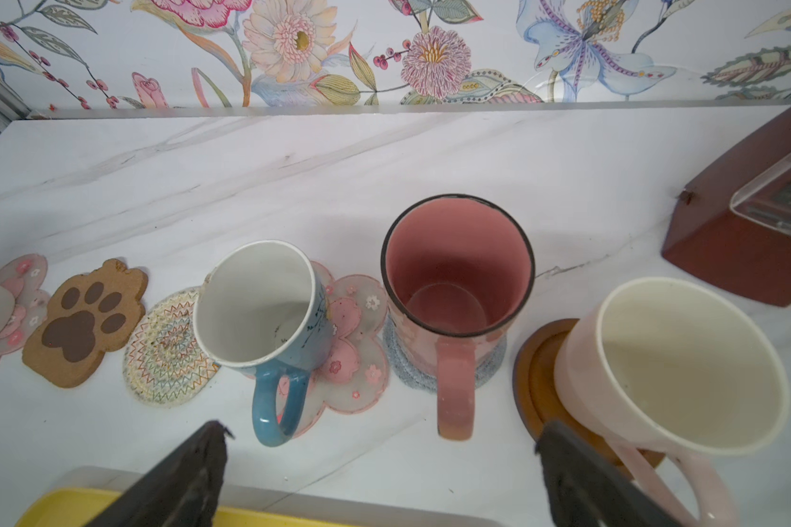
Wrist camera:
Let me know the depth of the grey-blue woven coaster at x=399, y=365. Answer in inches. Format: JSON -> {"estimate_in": 11}
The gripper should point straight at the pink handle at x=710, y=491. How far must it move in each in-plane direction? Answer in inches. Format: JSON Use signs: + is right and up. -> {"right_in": 6, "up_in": -3}
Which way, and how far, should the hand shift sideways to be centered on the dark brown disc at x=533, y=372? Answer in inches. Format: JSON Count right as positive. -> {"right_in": 5}
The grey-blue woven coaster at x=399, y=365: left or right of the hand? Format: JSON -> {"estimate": "right"}
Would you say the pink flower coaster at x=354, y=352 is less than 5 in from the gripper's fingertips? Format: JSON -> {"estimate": false}
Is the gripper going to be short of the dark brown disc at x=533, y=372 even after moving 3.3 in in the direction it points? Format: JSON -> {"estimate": true}
